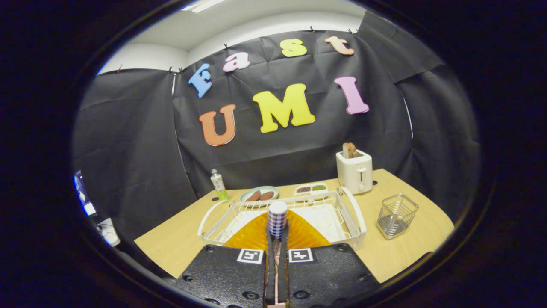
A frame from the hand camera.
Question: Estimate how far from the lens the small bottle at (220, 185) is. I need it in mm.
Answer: 647

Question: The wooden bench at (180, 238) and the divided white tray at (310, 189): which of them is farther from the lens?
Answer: divided white tray

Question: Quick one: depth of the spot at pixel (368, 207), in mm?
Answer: 368

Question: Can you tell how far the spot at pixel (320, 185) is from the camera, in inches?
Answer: 27.0

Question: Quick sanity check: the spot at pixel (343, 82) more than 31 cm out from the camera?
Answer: yes

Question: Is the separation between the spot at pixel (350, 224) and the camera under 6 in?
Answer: no

